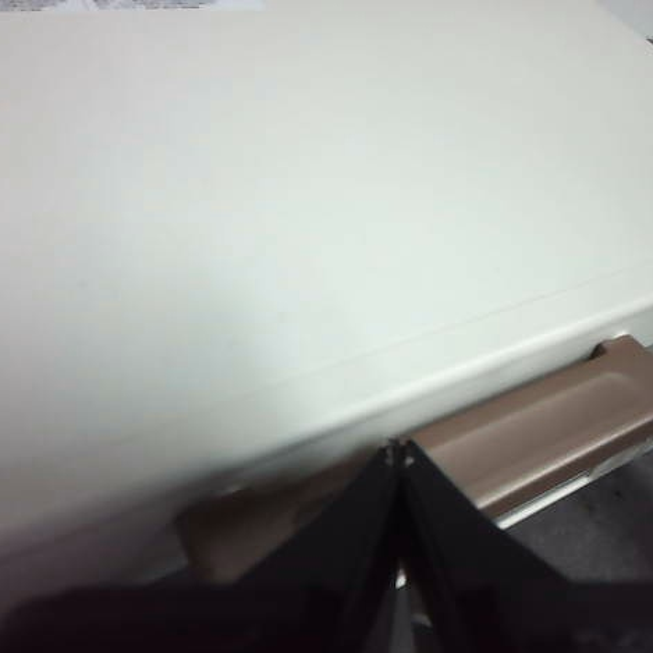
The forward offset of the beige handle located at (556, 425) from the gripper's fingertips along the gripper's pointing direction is 3.3 centimeters.
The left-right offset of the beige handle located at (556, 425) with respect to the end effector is 3.8 centimeters to the right.
